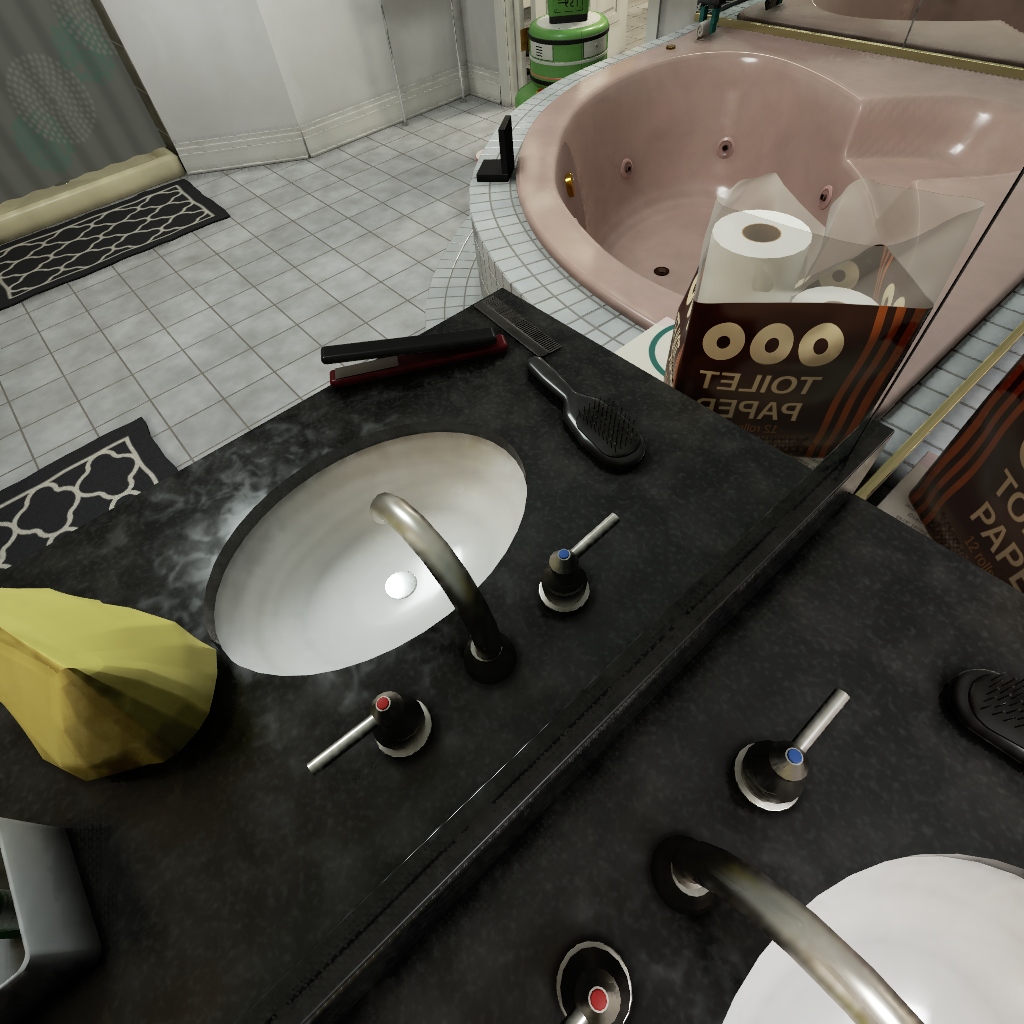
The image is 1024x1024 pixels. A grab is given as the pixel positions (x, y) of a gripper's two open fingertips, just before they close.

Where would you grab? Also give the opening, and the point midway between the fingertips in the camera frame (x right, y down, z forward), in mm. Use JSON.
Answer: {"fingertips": [[779, 720], [822, 779]], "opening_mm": 47, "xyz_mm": [220, 181, 423]}

